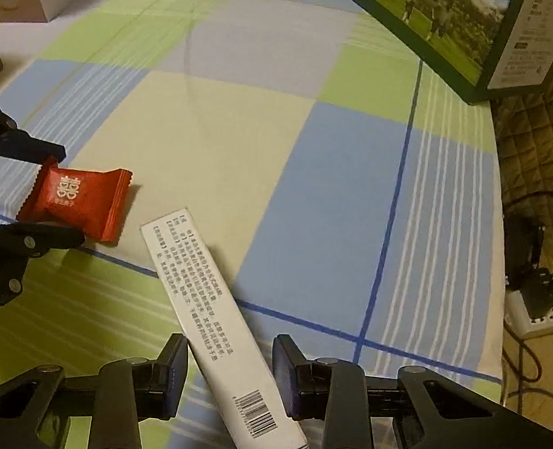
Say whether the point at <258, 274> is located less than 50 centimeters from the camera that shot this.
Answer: yes
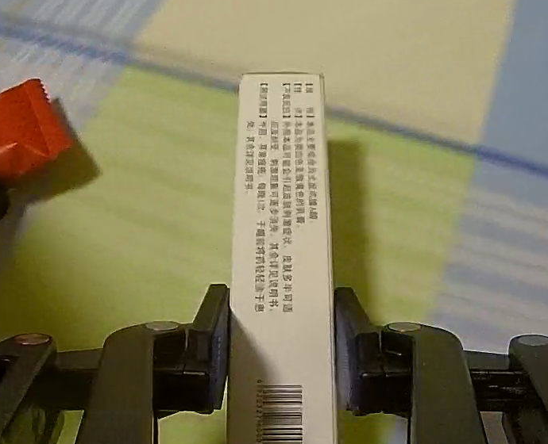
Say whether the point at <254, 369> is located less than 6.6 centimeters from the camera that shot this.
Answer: no
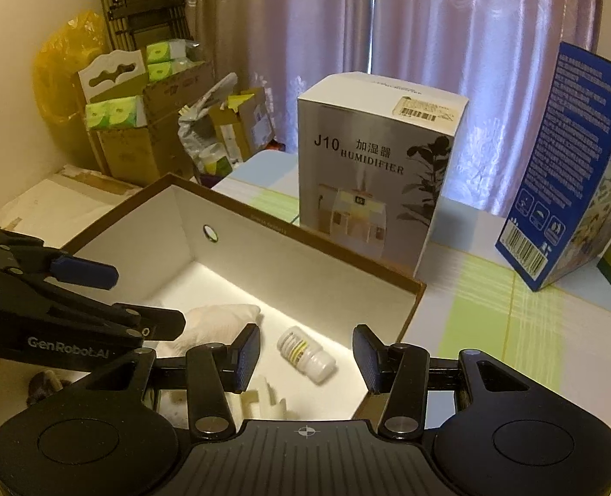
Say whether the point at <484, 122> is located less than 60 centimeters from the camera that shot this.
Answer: no
